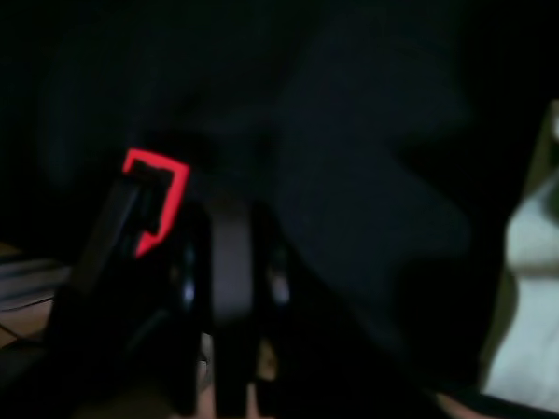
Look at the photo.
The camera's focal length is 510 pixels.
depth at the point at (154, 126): 235 mm
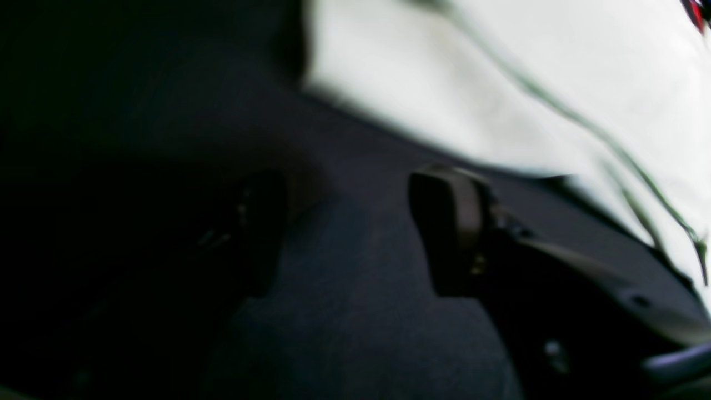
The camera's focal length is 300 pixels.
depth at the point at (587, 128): 239 mm
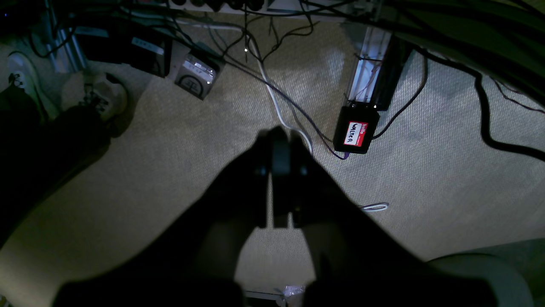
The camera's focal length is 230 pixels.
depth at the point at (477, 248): 1038 mm
